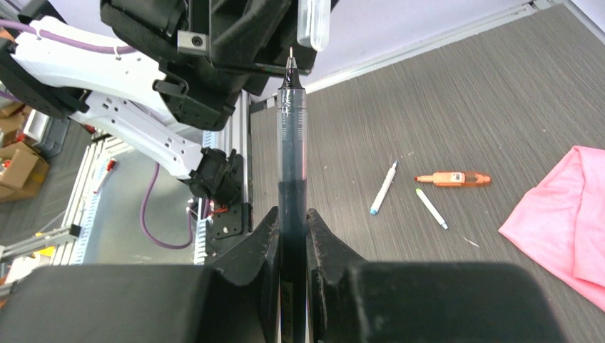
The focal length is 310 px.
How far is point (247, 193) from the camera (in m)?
0.673
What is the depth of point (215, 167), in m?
0.577
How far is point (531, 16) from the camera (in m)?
0.628
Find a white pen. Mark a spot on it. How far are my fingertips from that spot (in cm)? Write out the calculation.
Where the fingertips would meet: at (292, 212), depth: about 14.9 cm
White pen: at (383, 191), depth: about 55.6 cm
Forward = object depth - fingertip depth = 55.6 - 14.9 = 40.7 cm
Right of the fingertips: about 15.6 cm
Down from the fingertips: about 1.0 cm
Straight-line distance = sqrt(forward^2 + right^2 + down^2) = sqrt(40.7^2 + 15.6^2 + 1.0^2) = 43.6 cm
